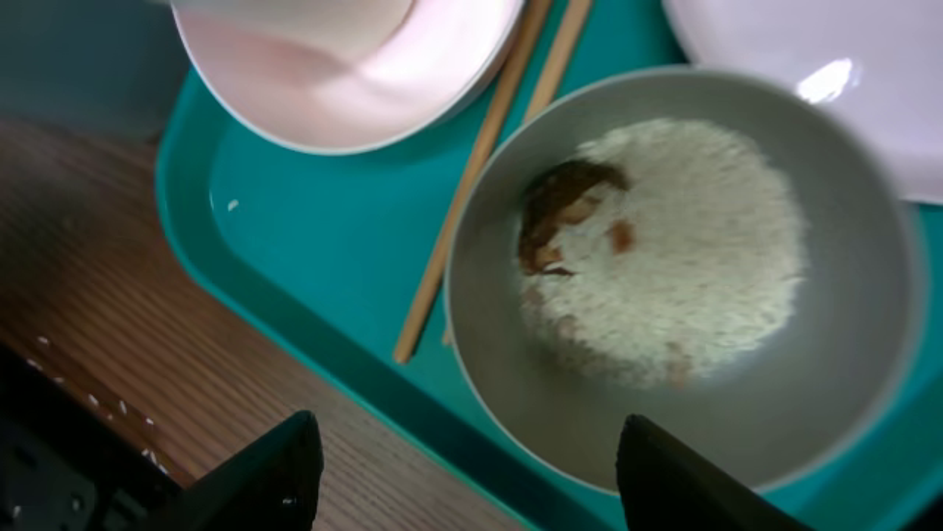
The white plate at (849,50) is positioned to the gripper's right.
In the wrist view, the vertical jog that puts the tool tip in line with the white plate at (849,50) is 70 millimeters up.
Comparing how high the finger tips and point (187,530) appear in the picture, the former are higher.
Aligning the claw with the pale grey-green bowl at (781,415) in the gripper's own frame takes 92 millimeters right and 27 millimeters down.
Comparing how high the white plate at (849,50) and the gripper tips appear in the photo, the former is higher.
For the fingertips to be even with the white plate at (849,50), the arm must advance 90 millimeters.
